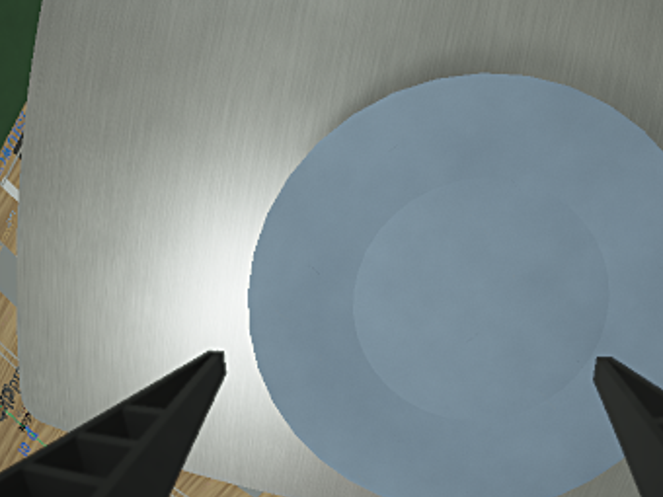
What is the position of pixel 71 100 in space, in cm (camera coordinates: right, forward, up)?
(-14.4, 29.5, 7.8)

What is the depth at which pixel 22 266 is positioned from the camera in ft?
1.07

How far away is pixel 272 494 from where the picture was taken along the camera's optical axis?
34.5 cm

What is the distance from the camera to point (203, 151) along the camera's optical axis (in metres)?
0.29

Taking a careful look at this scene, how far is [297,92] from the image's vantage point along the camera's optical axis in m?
0.28

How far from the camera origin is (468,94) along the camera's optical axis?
0.812ft

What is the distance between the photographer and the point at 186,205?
0.30 m

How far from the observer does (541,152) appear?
26.1cm

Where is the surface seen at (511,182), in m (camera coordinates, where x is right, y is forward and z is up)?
(0.086, 0.272, 0.032)

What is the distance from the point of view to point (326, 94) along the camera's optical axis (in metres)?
0.28
